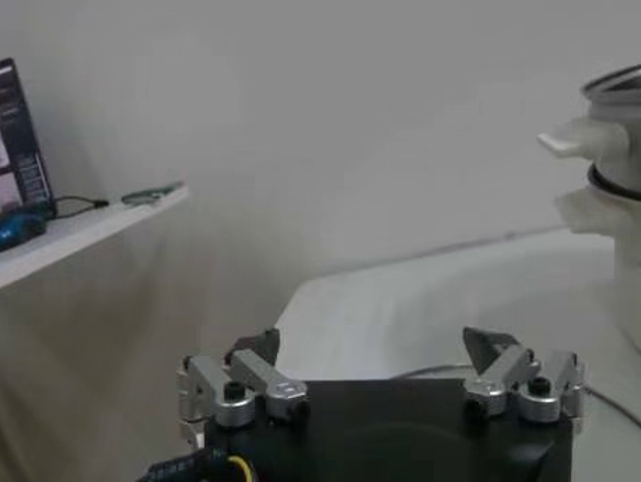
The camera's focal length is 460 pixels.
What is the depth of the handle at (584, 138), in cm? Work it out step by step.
Real span ≈ 6.6 cm
Endpoints: (539, 135), (628, 142)
Span in pixels = √((628 - 539)² + (142 - 135)²) = 89 px
Depth = focal length × real span / span in pixels = 460 × 6.6 / 89 = 34.1 cm
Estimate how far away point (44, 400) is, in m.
1.030
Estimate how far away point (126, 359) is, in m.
0.941
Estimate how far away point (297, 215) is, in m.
0.768
